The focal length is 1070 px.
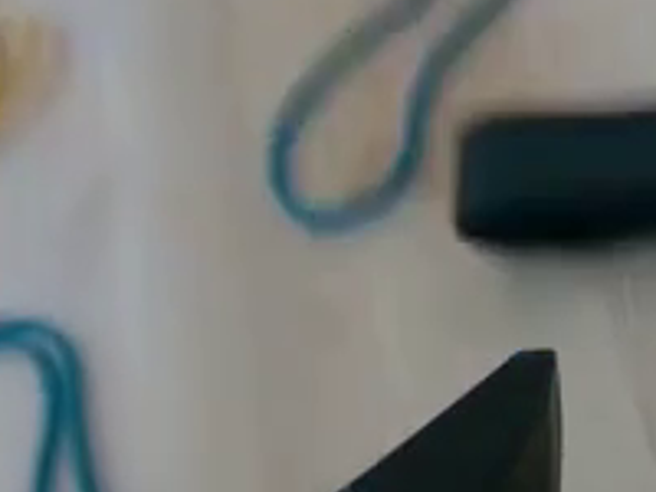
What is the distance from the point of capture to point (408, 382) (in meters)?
0.192

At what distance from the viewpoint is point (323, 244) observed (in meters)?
0.214

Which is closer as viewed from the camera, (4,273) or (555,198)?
(555,198)

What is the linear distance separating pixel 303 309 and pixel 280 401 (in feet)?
0.058

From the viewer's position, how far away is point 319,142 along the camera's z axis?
225 millimetres

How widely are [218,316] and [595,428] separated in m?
0.082

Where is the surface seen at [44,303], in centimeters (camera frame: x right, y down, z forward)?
(-5.6, 1.2, 24.7)

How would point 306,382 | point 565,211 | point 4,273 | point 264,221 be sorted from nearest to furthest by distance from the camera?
point 565,211
point 306,382
point 264,221
point 4,273

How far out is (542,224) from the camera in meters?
0.175

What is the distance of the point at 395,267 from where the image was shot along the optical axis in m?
0.203

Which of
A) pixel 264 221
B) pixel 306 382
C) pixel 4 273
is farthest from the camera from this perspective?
pixel 4 273

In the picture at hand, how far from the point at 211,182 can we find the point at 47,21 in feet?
0.254

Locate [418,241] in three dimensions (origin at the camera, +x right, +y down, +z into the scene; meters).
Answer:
(0.017, -0.001, 0.203)

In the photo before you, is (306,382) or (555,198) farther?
(306,382)

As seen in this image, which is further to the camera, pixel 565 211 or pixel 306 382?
pixel 306 382

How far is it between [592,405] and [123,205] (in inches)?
4.65

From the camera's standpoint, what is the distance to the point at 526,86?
20.4 cm

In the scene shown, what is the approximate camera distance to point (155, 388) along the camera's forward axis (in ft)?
0.726

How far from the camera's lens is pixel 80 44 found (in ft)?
0.902

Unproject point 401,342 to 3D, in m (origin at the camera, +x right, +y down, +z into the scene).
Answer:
(0.014, 0.017, 0.196)

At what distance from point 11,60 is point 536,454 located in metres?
0.228

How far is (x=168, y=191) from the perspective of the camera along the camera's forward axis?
0.241 m

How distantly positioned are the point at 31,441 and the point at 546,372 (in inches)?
6.11
